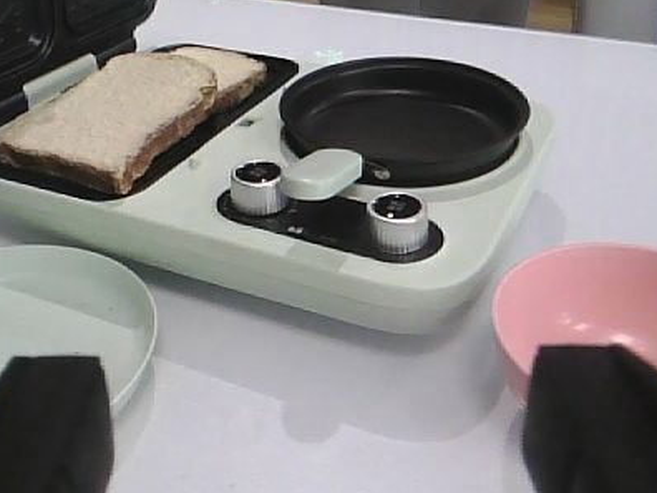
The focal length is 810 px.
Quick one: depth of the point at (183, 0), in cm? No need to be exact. ~99cm.
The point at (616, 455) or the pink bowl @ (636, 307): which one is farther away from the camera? The pink bowl @ (636, 307).
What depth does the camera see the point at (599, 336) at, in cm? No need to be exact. ~43cm.
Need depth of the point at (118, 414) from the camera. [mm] ~408mm.
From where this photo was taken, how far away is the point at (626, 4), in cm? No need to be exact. ~119cm.
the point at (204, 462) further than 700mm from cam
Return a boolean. False
